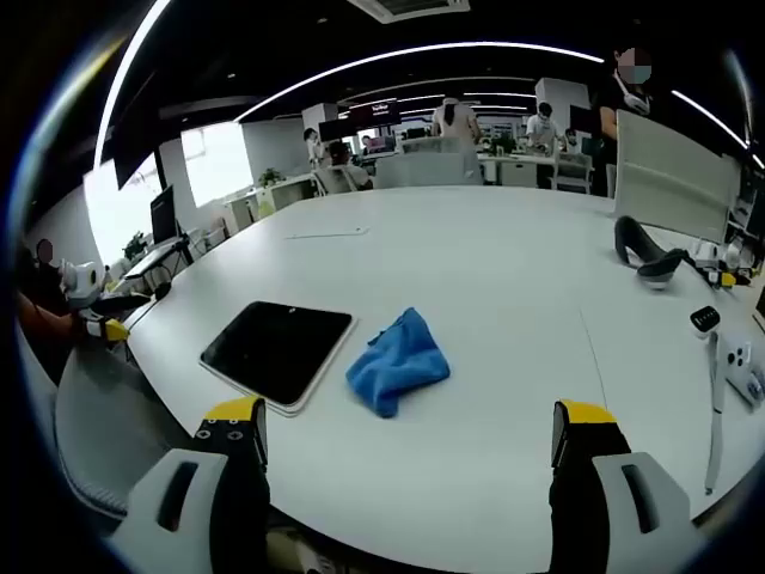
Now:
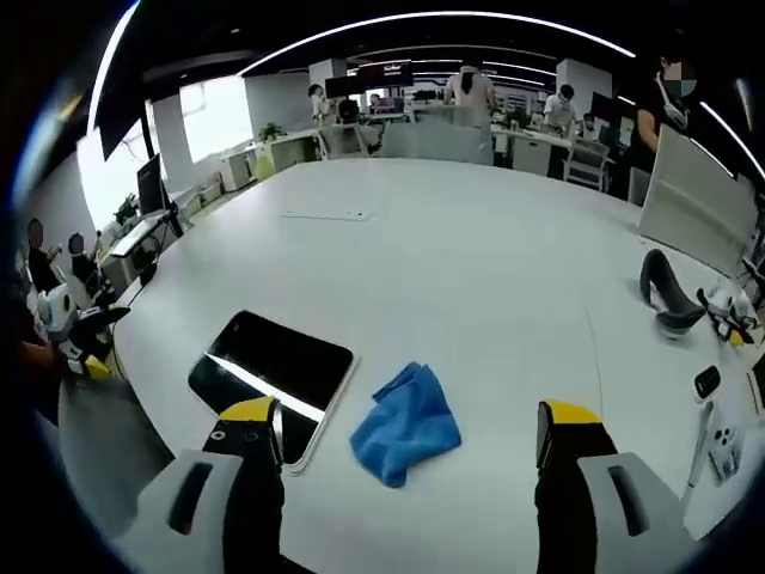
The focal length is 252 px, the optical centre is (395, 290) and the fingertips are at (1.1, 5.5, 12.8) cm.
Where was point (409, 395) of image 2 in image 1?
[399, 333]
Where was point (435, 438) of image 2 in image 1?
[424, 363]
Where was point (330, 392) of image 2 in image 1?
[329, 346]
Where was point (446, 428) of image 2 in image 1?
[434, 359]
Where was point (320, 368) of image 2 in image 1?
[321, 333]
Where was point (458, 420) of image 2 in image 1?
[446, 355]
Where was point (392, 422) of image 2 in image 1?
[385, 356]
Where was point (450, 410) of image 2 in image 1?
[437, 346]
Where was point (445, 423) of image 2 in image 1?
[433, 356]
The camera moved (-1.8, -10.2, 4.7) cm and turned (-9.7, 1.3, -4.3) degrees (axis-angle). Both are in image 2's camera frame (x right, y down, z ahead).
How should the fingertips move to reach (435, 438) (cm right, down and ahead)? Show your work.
Match in image 1: (424, 363)
Lens distortion: too large to triangulate
Depth by eye ≈ 20.1 cm
Right of the camera ≈ 3.7 cm
Down from the camera ≈ 13.6 cm
From the fingertips = (right, down, depth) − fingertips = (3.7, 13.6, 20.1) − (1.1, 5.5, 12.8) = (2.6, 8.1, 7.3) cm
If I closed now, would that point be between the fingertips? no
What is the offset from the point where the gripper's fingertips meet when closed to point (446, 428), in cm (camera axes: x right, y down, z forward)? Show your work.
Match in image 1: (434, 359)
Lens distortion: too large to triangulate
Depth by eye ≈ 21.1 cm
Right of the camera ≈ 4.9 cm
Down from the camera ≈ 13.2 cm
From the fingertips = (right, down, depth) − fingertips = (4.9, 13.2, 21.1) − (1.1, 5.5, 12.8) = (3.8, 7.7, 8.3) cm
If I closed now, would that point be between the fingertips? no
